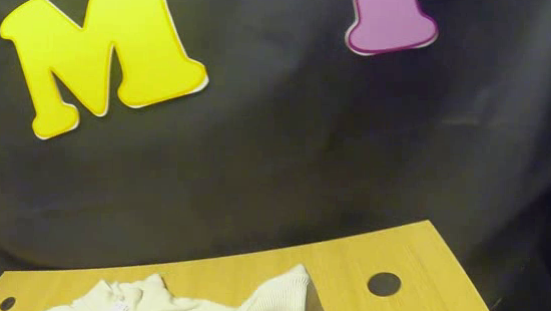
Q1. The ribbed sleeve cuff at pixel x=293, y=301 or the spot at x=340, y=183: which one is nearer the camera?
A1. the ribbed sleeve cuff at pixel x=293, y=301

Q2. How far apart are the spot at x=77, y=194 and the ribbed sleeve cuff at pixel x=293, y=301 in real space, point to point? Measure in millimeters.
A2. 575 mm

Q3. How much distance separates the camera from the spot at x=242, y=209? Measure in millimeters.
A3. 565 mm

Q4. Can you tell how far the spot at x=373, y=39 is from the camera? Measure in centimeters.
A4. 44.9 cm

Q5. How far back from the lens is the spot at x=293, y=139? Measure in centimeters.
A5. 51.4 cm

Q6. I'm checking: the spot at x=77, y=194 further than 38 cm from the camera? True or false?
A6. true

